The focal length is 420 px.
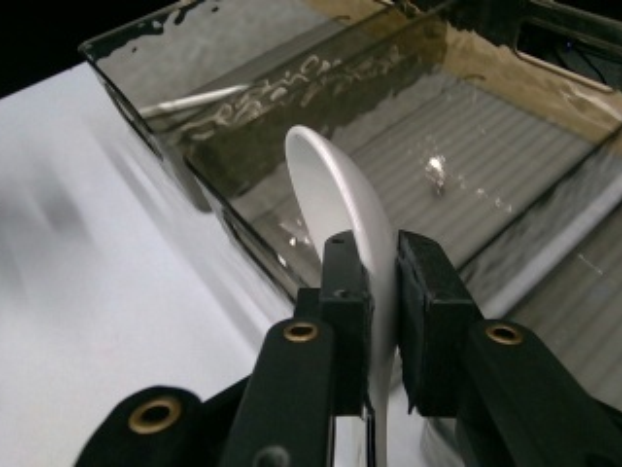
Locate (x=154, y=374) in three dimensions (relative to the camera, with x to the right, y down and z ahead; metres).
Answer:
(-0.088, 0.079, 0.242)

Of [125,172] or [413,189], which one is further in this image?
[125,172]

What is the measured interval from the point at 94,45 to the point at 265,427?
1.229 feet

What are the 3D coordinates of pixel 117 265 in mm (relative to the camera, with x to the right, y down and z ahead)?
(-132, 22, 295)

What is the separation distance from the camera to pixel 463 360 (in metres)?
0.070

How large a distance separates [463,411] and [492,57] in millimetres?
333

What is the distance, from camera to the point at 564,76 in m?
0.293

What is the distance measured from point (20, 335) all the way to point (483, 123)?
1.156ft

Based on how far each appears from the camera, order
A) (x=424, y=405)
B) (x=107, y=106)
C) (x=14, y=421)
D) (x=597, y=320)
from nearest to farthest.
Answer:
(x=424, y=405), (x=597, y=320), (x=14, y=421), (x=107, y=106)

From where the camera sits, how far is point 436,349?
0.239ft

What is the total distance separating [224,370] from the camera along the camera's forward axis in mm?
236

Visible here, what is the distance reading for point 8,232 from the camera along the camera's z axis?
1.094 feet

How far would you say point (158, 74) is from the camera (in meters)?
0.382

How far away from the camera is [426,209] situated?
277 millimetres

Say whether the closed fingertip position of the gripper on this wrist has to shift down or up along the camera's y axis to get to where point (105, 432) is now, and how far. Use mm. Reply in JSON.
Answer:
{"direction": "down", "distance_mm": 16}

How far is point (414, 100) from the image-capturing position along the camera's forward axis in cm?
33.9

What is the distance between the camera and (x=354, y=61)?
283 millimetres

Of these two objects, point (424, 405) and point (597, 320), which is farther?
point (597, 320)

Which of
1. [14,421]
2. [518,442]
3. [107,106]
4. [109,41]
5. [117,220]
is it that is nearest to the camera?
[518,442]

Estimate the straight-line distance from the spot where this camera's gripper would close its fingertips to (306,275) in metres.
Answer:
0.153

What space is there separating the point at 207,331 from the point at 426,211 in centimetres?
15.7

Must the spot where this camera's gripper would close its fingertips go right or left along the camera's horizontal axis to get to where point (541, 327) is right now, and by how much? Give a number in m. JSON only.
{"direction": "right", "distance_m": 0.107}

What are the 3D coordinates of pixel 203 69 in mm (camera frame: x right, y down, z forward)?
(-101, -155, 402)

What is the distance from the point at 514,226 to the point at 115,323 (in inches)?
9.21

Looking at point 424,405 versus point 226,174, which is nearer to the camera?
point 424,405

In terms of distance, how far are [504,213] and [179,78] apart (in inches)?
12.07

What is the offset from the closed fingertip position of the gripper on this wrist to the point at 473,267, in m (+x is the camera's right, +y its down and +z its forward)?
(0.052, 0.006, 0.061)
